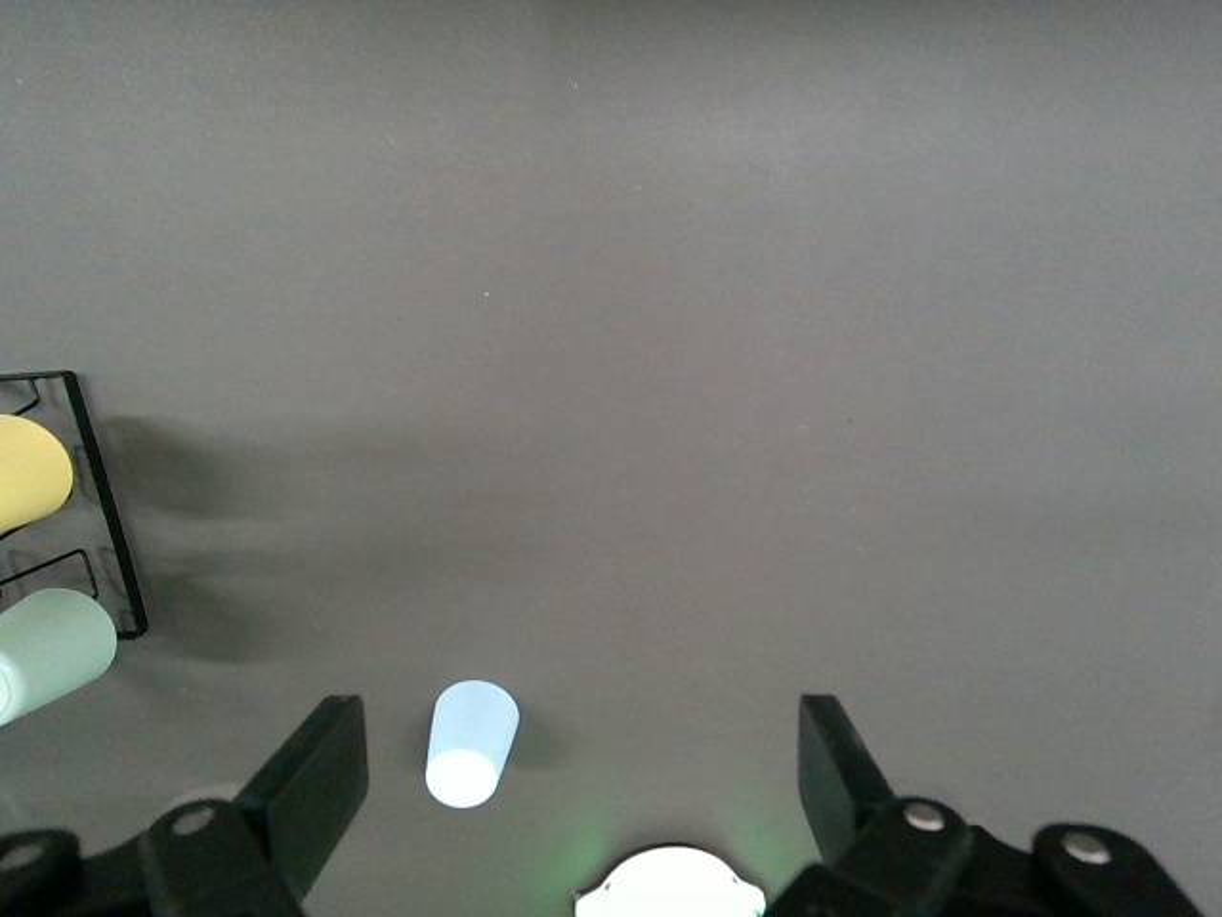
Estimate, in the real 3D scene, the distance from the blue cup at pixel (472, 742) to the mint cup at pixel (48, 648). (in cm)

~30.1cm

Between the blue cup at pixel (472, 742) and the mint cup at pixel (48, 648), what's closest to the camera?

The mint cup

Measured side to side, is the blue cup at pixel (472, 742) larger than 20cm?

No

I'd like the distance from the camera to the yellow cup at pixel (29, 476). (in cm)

~48.9cm

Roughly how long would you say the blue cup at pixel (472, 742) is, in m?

~0.108m

